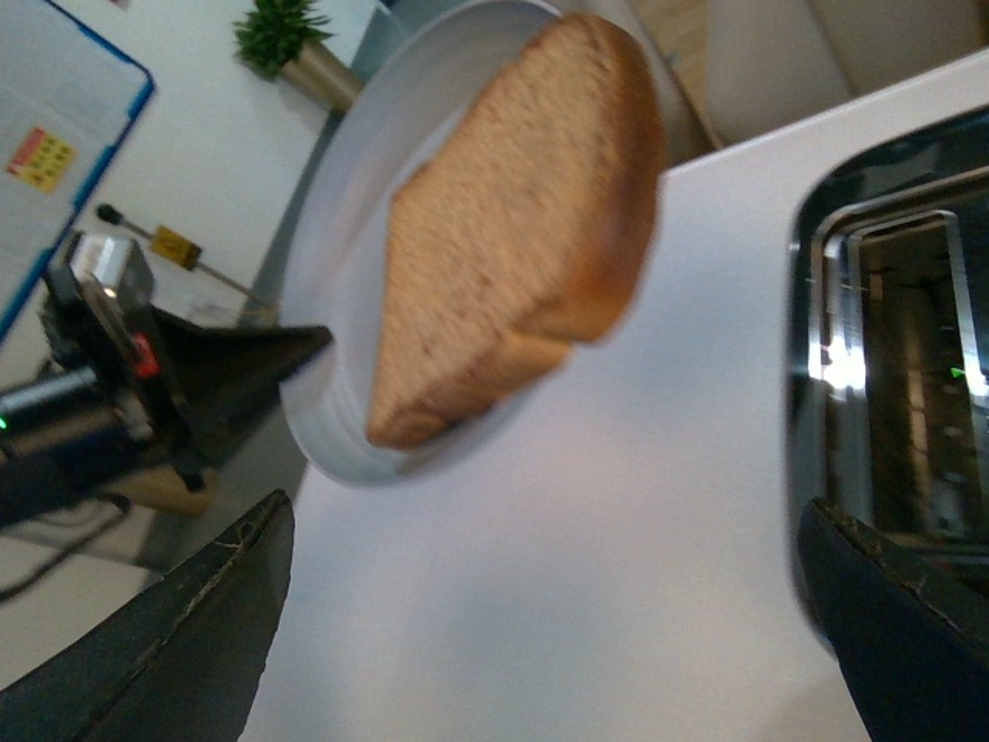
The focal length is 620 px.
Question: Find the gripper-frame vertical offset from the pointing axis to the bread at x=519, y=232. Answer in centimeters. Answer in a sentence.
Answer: The gripper's vertical error to the bread at x=519, y=232, expressed in its own frame, is 2.2 cm up.

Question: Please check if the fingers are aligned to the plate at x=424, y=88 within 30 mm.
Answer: Nope

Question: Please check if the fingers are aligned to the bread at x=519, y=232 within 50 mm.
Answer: Yep

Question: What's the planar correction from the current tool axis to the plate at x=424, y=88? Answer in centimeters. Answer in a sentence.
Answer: The in-plane displacement from the gripper axis to the plate at x=424, y=88 amounts to 4.0 cm left and 4.4 cm up.

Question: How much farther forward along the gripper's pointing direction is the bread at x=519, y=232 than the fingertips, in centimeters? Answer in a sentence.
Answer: For the fingertips to be even with the bread at x=519, y=232, the arm must advance 8.1 cm.

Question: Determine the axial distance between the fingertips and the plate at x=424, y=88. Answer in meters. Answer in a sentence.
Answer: The axial distance from the jaws to the plate at x=424, y=88 is 0.228 m.

